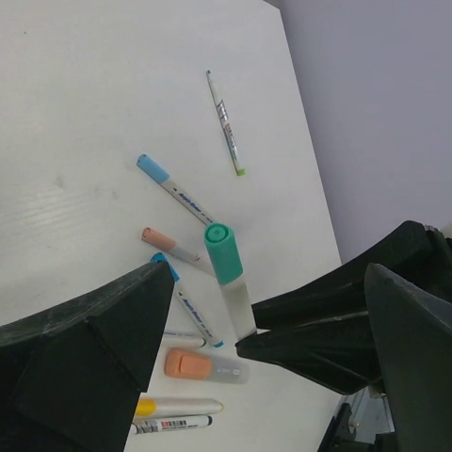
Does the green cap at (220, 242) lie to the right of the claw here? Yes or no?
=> No.
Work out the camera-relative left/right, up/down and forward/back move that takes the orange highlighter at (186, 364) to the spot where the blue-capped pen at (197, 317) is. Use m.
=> Right: 0.002m, up: 0.034m, forward: 0.034m.
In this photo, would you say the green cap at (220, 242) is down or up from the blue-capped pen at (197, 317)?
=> Up.
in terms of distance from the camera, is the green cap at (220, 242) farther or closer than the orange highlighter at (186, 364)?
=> Closer.
